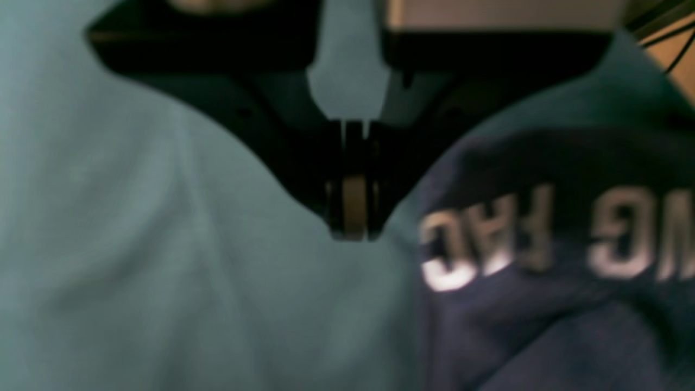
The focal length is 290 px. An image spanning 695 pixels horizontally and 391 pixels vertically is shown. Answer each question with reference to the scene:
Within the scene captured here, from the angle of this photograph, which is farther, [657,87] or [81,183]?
[81,183]

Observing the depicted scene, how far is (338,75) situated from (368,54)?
0.022 m

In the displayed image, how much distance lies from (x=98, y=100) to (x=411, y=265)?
226 mm

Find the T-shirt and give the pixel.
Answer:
(543,283)

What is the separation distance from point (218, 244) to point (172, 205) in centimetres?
3.9

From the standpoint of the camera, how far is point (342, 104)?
0.179 metres

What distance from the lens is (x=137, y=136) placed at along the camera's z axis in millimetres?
188

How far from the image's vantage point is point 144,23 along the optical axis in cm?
4.0

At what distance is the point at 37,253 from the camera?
19.8 cm

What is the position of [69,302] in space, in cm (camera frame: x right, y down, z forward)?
(-19.0, 7.3, 19.9)

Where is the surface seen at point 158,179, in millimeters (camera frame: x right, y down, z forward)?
(-121, -10, 189)

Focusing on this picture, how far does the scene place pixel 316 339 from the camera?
18.9 centimetres

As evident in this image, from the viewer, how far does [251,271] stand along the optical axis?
0.621ft

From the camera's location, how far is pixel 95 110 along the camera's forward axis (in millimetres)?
188

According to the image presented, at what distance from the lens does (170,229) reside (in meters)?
0.191

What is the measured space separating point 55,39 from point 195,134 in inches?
4.55

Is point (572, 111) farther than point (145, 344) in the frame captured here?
No
